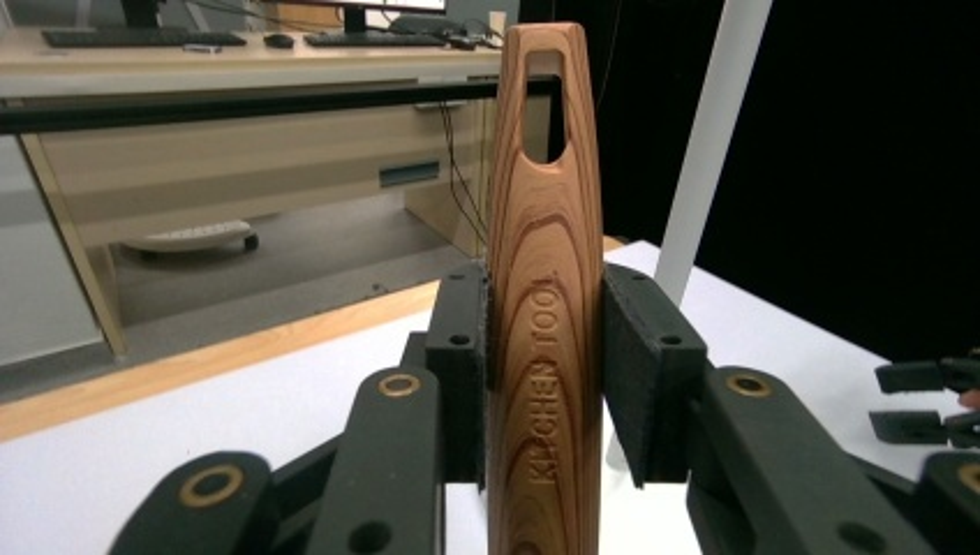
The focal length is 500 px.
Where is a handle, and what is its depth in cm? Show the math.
Location: (544, 287)
Endpoints: (492, 288), (600, 289)
Apparent size = sqrt((600 - 492)**2 + (289 - 288)**2) = 108 px
Real size ~ 2.1 cm
Distance from the camera = focal length * real size / apparent size = 500 * 2.1 / 108 = 9.7 cm
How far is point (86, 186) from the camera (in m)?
1.148
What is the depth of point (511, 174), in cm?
9.4
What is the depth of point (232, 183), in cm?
132.5
